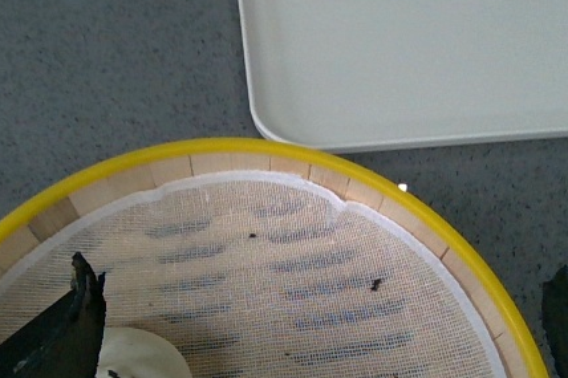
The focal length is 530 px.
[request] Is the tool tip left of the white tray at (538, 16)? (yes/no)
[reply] yes
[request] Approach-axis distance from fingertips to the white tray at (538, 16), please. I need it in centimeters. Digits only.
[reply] 30.7
